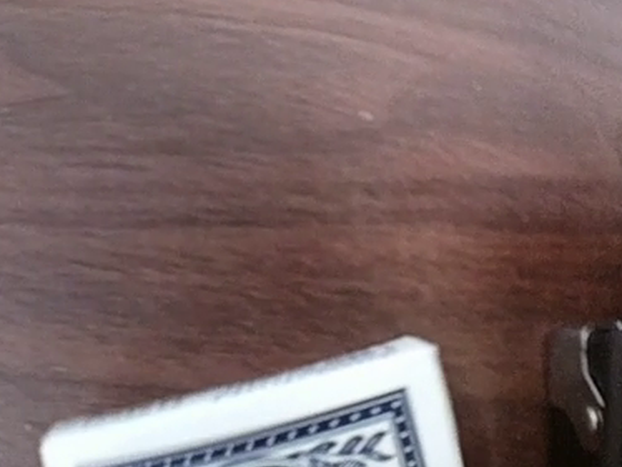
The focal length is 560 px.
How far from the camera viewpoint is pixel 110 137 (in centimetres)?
9.9

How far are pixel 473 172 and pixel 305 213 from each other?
34 millimetres

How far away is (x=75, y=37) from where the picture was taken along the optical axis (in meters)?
0.100

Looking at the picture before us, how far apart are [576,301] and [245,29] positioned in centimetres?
8.5

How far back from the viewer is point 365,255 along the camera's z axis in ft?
0.333

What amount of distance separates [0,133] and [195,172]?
0.133ft

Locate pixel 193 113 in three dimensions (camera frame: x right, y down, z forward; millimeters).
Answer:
(-22, -22, 101)

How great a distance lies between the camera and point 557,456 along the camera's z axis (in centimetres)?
9.5

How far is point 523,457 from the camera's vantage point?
0.101 metres

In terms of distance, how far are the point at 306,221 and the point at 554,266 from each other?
5.0cm

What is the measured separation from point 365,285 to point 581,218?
48mm

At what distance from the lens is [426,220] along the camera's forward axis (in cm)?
10.3

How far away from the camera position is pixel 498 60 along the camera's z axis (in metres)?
0.107

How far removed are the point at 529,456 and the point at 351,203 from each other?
62 millimetres

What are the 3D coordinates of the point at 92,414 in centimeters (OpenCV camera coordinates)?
(-4.0, 3.4, 9.5)

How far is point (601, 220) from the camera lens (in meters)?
0.106

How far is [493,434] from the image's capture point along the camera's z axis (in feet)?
0.331

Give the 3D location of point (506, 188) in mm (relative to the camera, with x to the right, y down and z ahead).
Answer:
(38, -9, 105)
